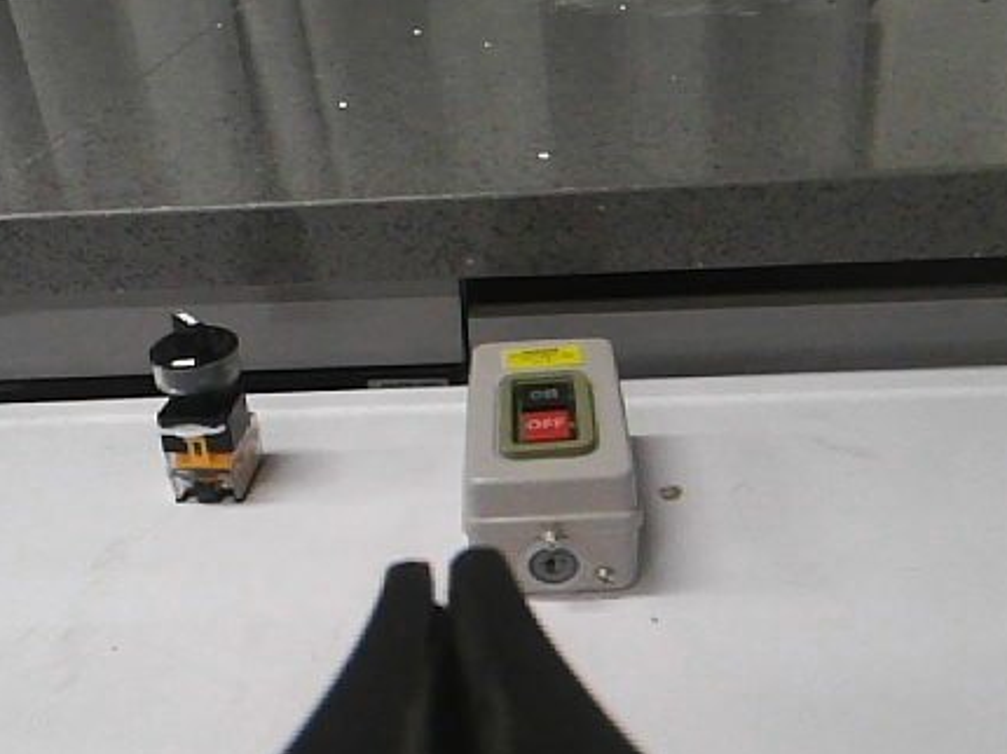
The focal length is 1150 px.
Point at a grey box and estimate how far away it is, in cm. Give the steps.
Position in the image: (553, 462)
Edges: (464, 465), (638, 465)
Apparent size = 638 - 464 = 174 px
Real size ≈ 5.7 cm
Depth = focal length * real size / apparent size = 1150 * 5.7 / 174 = 37.7 cm
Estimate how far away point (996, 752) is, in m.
0.32
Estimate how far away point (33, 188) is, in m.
0.55
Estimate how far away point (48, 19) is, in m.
0.98
